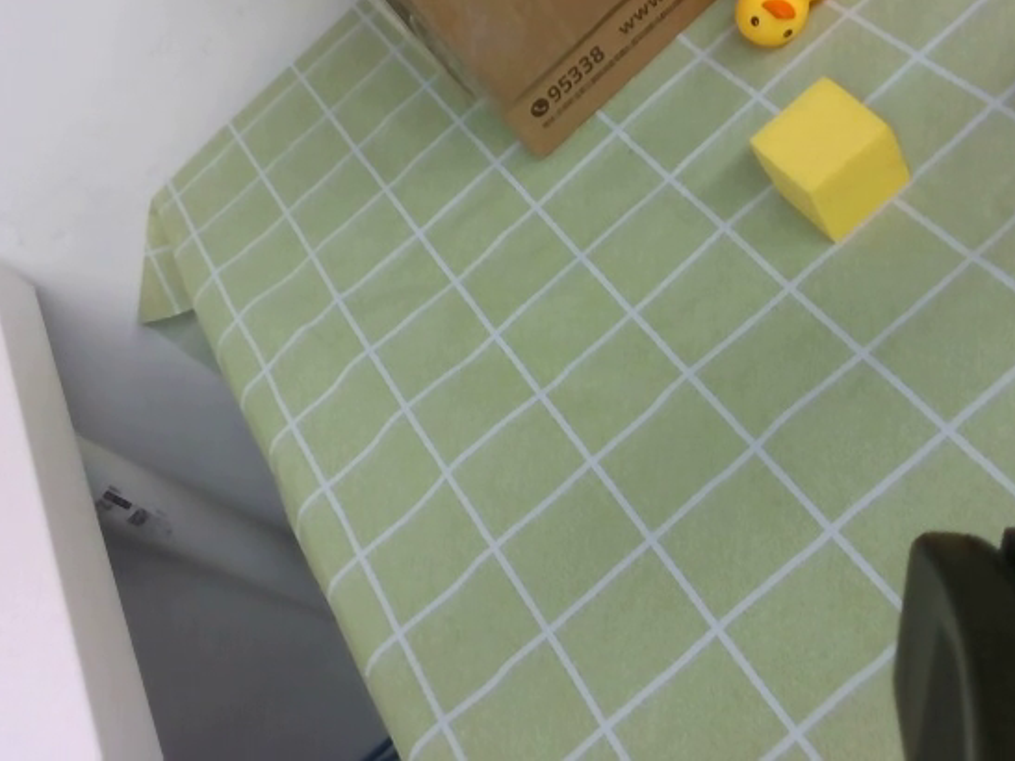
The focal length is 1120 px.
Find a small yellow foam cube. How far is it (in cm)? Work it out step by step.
Position in the image: (830, 156)
Edges: (787, 106), (876, 208)
Size in the image = √((876 − 787)² + (208 − 106)²) = 135 px
Real size ≈ 5.0 cm
Depth = focal length × real size / size in the image = 1120 × 5.0 / 135 = 41.5 cm
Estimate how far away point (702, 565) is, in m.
0.382
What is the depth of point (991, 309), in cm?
37.5
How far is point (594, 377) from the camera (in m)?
0.441
